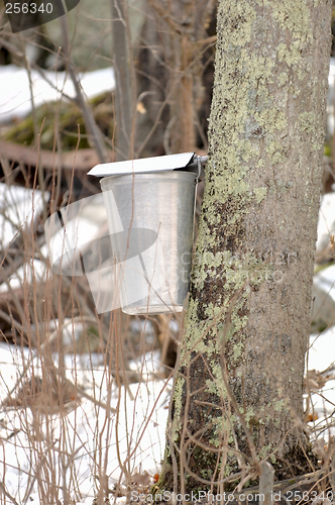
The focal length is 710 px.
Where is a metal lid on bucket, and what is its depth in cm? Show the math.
Location: (152, 166)
Edge pixels: (90, 170), (206, 161)
Span in pixels = sqrt((206 - 90)^2 + (170 - 161)^2) = 116 px
True span ≈ 23.3 cm
Distance = focal length * true span / span in pixels = 710 * 23.3 / 116 = 142.6 cm
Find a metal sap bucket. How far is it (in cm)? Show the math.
Location: (151, 237)
Edge pixels: (148, 173), (154, 313)
Span in pixels = sqrt((154 - 148)^2 + (313 - 173)^2) = 140 px
True span ≈ 28.3 cm
Distance = focal length * true span / span in pixels = 710 * 28.3 / 140 = 143.5 cm
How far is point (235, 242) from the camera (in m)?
1.450
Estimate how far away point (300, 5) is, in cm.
141.4
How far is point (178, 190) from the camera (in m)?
1.438
